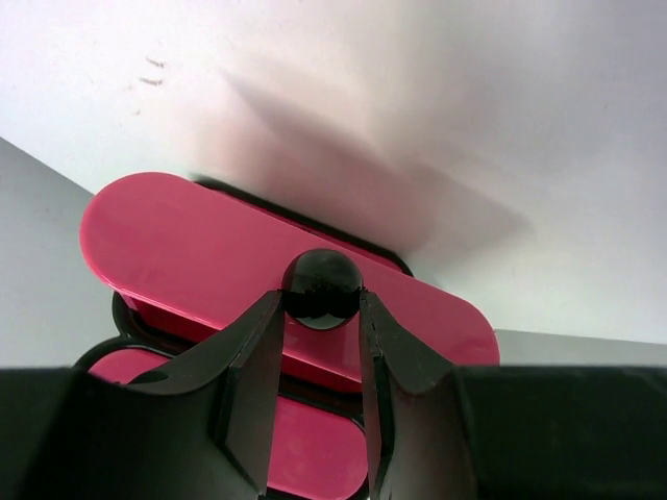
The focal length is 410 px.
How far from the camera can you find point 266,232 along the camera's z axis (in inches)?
7.09

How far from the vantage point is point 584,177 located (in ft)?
0.61

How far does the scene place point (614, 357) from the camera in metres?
0.37

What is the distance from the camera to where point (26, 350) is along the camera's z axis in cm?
41.7

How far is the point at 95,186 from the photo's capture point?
37.7 centimetres

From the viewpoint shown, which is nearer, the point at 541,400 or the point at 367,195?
the point at 541,400

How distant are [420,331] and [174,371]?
12.8cm

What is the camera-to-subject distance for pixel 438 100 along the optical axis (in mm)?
172

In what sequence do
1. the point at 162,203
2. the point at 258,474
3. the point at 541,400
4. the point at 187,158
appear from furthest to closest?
the point at 187,158
the point at 162,203
the point at 258,474
the point at 541,400

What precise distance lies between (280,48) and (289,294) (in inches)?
4.10

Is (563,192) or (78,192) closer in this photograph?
(563,192)

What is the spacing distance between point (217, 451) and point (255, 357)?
3.0cm

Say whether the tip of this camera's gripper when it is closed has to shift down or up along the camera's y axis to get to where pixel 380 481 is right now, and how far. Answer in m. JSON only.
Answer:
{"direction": "down", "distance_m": 0.029}

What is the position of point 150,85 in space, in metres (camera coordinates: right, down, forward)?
(-0.101, -0.089, 0.220)

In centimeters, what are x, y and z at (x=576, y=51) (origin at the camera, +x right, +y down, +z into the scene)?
(8.1, -6.7, 13.6)

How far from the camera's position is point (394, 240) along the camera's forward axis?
0.980 feet

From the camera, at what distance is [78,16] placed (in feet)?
0.62

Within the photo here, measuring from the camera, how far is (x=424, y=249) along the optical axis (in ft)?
0.98

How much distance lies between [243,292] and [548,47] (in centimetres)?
14.3

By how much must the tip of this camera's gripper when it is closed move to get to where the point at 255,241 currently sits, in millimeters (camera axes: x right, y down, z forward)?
(-28, -23, 27)

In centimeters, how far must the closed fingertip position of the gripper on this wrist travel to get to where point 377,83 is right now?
9.6

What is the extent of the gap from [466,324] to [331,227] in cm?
14.3

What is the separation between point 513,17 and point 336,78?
0.243ft

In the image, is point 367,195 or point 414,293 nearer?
point 414,293

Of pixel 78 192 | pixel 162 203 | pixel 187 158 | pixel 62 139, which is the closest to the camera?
pixel 162 203

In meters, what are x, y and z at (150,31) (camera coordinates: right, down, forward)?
(-0.085, -0.100, 0.185)

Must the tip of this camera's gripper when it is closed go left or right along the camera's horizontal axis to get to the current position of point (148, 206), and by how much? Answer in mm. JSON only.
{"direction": "left", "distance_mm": 71}
